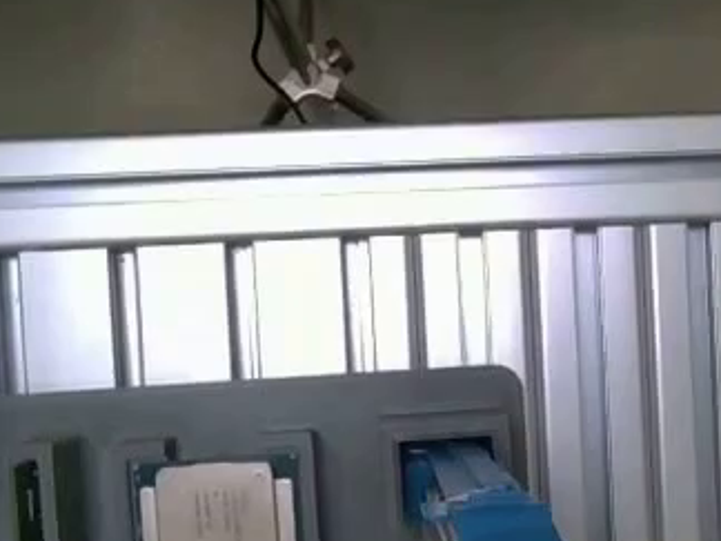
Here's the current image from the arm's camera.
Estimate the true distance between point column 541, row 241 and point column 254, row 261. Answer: around 3.9 inches
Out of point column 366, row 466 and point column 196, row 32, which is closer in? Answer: point column 366, row 466
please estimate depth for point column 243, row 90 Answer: around 46.2 inches
